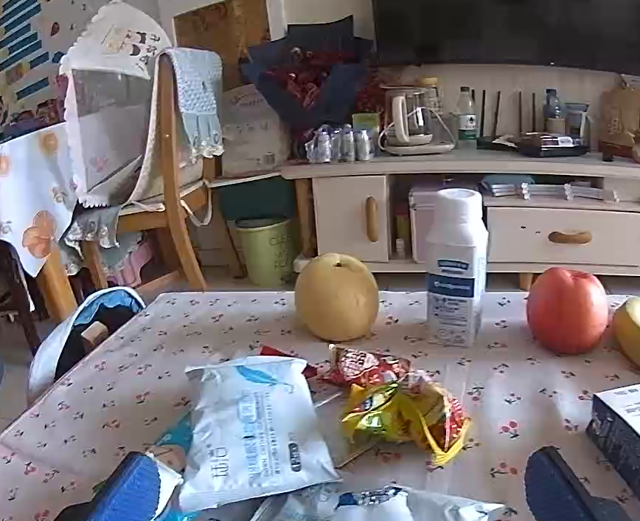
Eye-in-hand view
### Depth reading at pixel (526, 264)?
[A] 4.4 ft [B] 8.4 ft
[A] 4.4 ft

### Tell me the distance between pixel (266, 23) and pixel (391, 519).
[A] 5.8 ft [B] 10.2 ft [C] 17.8 ft
[A] 5.8 ft

### How far apart, point to point, are pixel (582, 122) and pixel (74, 357)?
[A] 9.7 ft [B] 5.3 ft
[B] 5.3 ft

### Determine whether pixel (391, 519) or pixel (391, 241) is closer to the camera.
[A] pixel (391, 241) [B] pixel (391, 519)
[B] pixel (391, 519)

### Order pixel (582, 122) and pixel (74, 357) by distance to the camera: which is closest?
[A] pixel (582, 122) [B] pixel (74, 357)
[B] pixel (74, 357)

### What's the distance from my viewpoint to pixel (184, 145)?
[A] 13.2 ft [B] 4.5 ft [C] 7.7 ft
[B] 4.5 ft

### I want to know how far pixel (526, 264) is from pixel (184, 145).
[A] 5.3 ft [B] 7.5 ft [C] 10.6 ft [D] 3.8 ft
[D] 3.8 ft

### Has pixel (266, 23) got more than 8 ft of space between it and the camera?
[A] No [B] Yes
[A] No

